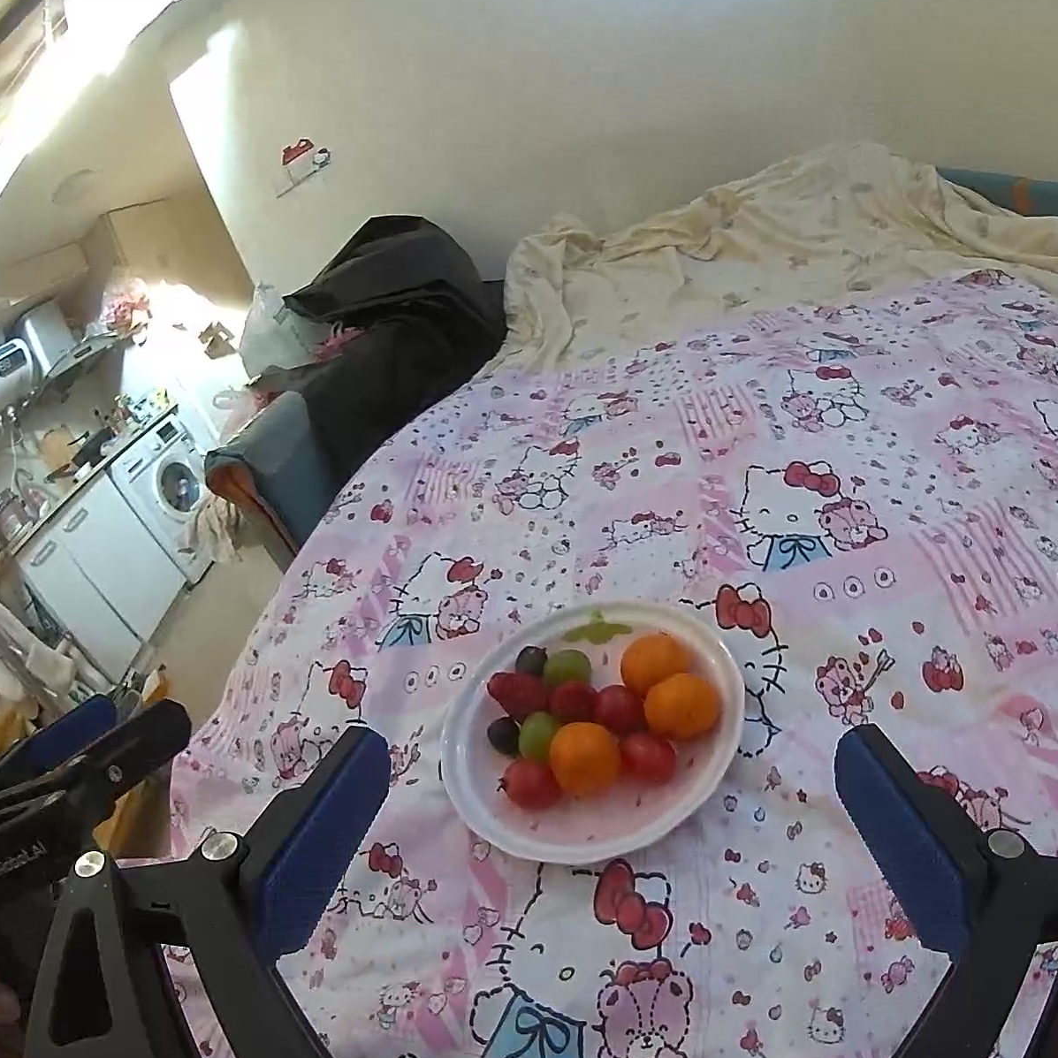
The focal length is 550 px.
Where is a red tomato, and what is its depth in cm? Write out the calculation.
Pixel: (645, 755)
Endpoints: (621, 758), (675, 758)
Size in pixels = 675 - 621 = 54 px
Real size: about 3.2 cm
Depth = focal length * real size / size in pixels = 550 * 3.2 / 54 = 32.6 cm
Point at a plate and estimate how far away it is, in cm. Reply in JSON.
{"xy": [587, 831], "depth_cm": 29.1}
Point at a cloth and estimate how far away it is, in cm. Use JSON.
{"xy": [1038, 559], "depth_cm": 28.6}
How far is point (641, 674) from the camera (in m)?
0.34
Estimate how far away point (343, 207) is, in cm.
123.3
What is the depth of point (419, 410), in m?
1.04
